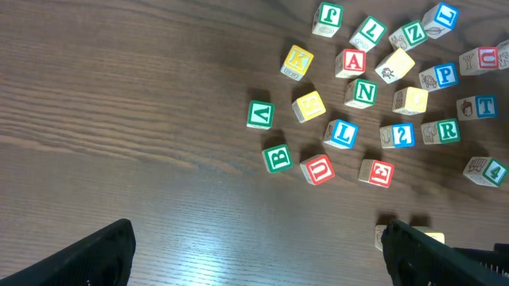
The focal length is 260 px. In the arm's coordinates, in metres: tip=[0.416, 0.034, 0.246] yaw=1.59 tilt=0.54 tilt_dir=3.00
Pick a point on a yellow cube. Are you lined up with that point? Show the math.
Yellow cube: at (308, 106)
Spot straight below the gripper: (237, 182)
Gap right in the image ≈ 0.087 m
Gap up in the image ≈ 0.099 m
Image right, in the arm's axes = (cos(yaw), sin(yaw)) = (cos(1.59), sin(1.59)) = (-0.019, 1.000)
Image up, in the arm's axes = (-sin(yaw), cos(yaw)) = (-1.000, -0.019)
Move = gap right * image right + gap up * image up = 0.087 * (-0.019, 1.000) + 0.099 * (-1.000, -0.019) = (-0.101, 0.085) m
New position = tip + move = (0.416, 0.034) + (-0.101, 0.085) = (0.315, 0.119) m
Length of the move = sqrt((-0.101)^2 + 0.085^2) = 0.132 m
Lined up (within 0.02 m)? 0.132 >= 0.02, so no
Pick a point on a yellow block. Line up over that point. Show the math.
Yellow block: at (400, 62)
Spot straight below the gripper: (237, 182)
Gap right in the image ≈ 0.212 m
Gap up in the image ≈ 0.162 m
Image right, in the arm's axes = (cos(yaw), sin(yaw)) = (cos(1.59), sin(1.59)) = (-0.019, 1.000)
Image up, in the arm's axes = (-sin(yaw), cos(yaw)) = (-1.000, -0.019)
Move = gap right * image right + gap up * image up = 0.212 * (-0.019, 1.000) + 0.162 * (-1.000, -0.019) = (-0.166, 0.209) m
New position = tip + move = (0.416, 0.034) + (-0.166, 0.209) = (0.250, 0.243) m
Length of the move = sqrt((-0.166)^2 + 0.209^2) = 0.267 m
Already lined up (within 0.02 m)? 0.267 >= 0.02, so no
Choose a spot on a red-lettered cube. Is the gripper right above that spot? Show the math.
Red-lettered cube: at (316, 167)
Spot straight below the gripper: (237, 182)
Gap right in the image ≈ 0.098 m
Gap up in the image ≈ 0.022 m
Image right, in the arm's axes = (cos(yaw), sin(yaw)) = (cos(1.59), sin(1.59)) = (-0.019, 1.000)
Image up, in the arm's axes = (-sin(yaw), cos(yaw)) = (-1.000, -0.019)
Move = gap right * image right + gap up * image up = 0.098 * (-0.019, 1.000) + 0.022 * (-1.000, -0.019) = (-0.024, 0.098) m
New position = tip + move = (0.416, 0.034) + (-0.024, 0.098) = (0.392, 0.132) m
Length of the move = sqrt((-0.024)^2 + 0.098^2) = 0.101 m
Lined up (within 0.02 m)? 0.101 >= 0.02, so no
